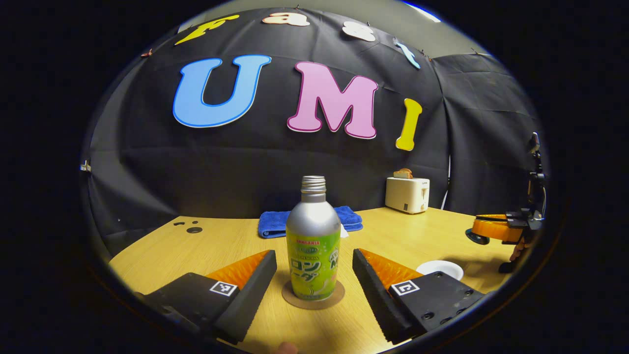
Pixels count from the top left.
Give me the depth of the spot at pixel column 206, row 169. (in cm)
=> 38.5
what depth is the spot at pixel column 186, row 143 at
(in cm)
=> 35.7
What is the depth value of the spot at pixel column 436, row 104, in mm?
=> 585
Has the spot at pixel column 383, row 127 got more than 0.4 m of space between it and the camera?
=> yes
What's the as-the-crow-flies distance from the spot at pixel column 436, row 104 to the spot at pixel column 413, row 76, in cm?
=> 22.2
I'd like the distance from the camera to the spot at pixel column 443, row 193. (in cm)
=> 68.0
